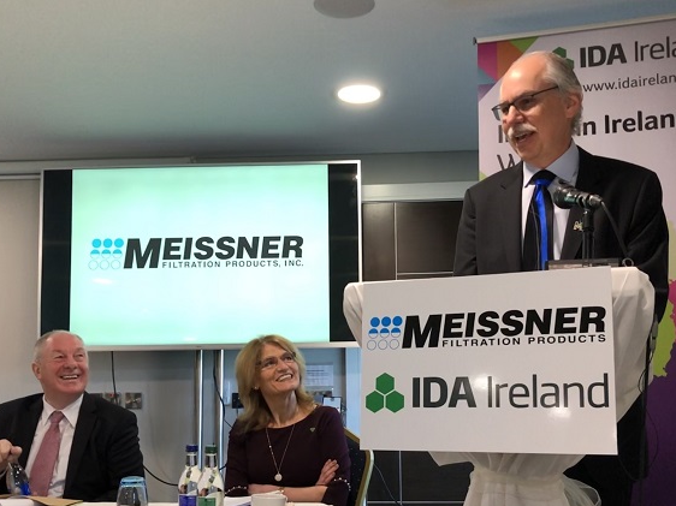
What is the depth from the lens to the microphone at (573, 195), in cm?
145.6
